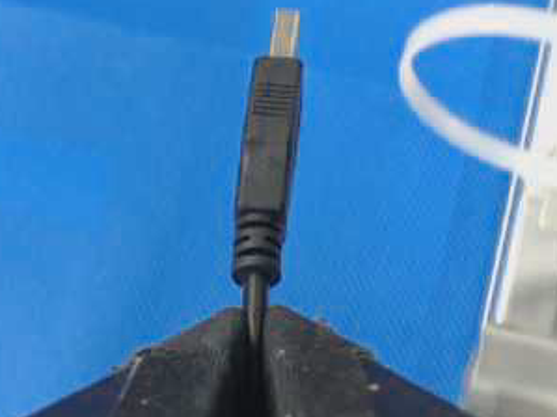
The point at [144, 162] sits 26.2 cm from the camera.
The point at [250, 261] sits 14.2 cm from the camera.
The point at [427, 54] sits 27.2 cm from the camera.
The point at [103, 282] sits 25.1 cm from the camera.
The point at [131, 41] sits 27.4 cm from the camera.
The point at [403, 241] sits 25.3 cm from the camera.
